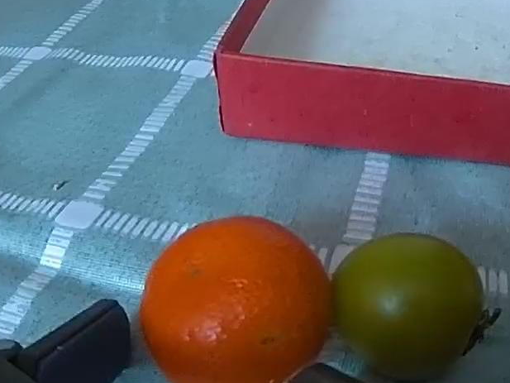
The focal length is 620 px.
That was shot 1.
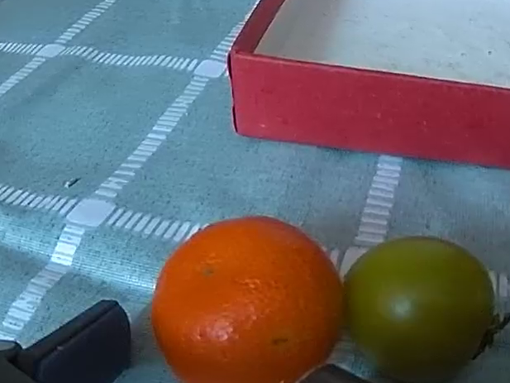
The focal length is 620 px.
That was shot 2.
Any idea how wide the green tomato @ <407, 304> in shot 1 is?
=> 3.5 cm
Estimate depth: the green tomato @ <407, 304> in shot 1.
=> 13.0 cm
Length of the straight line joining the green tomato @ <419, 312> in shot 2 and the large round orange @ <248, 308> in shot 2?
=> 3.7 cm
